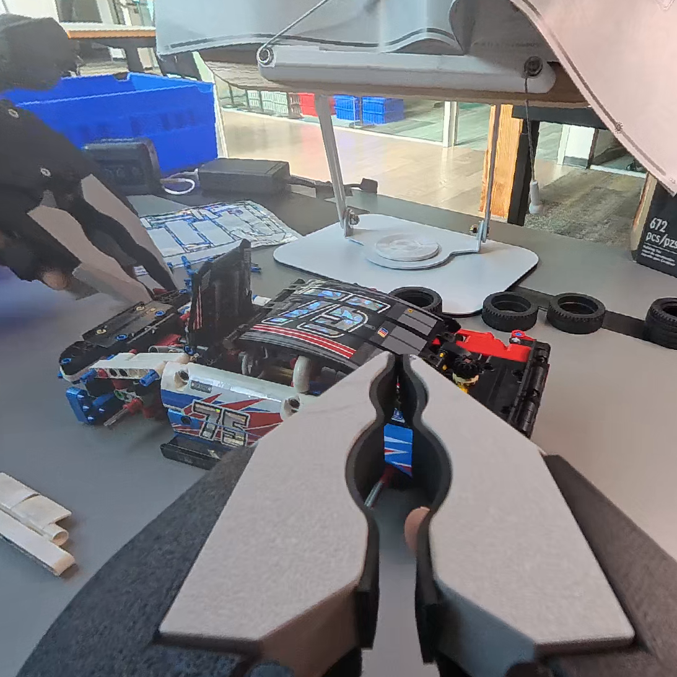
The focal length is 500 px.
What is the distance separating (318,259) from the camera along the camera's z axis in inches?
19.56

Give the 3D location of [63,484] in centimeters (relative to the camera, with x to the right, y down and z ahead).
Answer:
(-13.8, 7.7, 26.9)

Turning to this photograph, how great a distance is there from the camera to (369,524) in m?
0.08

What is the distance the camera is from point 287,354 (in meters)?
0.26

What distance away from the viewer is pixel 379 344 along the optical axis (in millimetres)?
242

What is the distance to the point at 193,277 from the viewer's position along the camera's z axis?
262mm

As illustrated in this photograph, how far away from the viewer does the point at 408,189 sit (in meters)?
3.15

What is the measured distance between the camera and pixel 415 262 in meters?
0.47

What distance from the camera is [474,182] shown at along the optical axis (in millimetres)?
3242

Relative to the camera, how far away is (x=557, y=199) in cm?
296.2
